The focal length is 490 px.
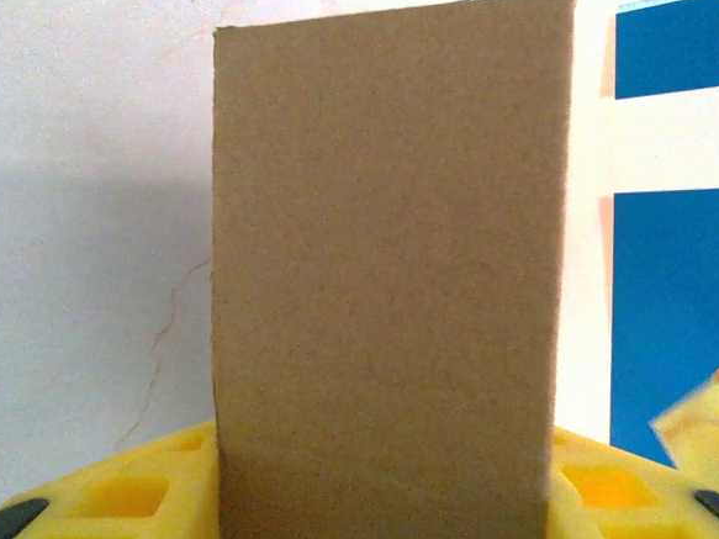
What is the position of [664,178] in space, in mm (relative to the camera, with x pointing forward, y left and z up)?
(557, -354, 106)

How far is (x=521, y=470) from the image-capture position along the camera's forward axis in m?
0.064

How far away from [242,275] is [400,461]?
35 millimetres

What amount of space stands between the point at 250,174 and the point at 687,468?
217mm

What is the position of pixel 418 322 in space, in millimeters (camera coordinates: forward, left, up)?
(65, -8, -7)

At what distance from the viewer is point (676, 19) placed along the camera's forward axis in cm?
53.3

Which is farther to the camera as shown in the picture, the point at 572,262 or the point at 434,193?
the point at 572,262

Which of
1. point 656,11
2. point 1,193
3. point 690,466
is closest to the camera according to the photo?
point 1,193

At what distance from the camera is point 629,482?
2.64 inches

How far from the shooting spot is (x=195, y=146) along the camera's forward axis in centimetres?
19.5

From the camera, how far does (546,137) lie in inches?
2.38

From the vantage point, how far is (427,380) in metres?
0.066

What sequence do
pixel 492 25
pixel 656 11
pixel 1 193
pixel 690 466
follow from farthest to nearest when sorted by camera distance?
1. pixel 656 11
2. pixel 690 466
3. pixel 1 193
4. pixel 492 25

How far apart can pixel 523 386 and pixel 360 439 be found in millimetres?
24

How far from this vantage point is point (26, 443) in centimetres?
14.4

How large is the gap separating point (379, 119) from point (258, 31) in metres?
0.021

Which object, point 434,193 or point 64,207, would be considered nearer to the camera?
point 434,193

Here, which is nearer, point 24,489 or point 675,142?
point 24,489

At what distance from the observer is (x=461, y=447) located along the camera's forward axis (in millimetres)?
66

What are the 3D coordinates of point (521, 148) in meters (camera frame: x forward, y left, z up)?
(0.061, -0.020, 0.015)

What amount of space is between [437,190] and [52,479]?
0.157 meters

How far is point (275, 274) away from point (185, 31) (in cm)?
16.3

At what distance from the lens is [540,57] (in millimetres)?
60
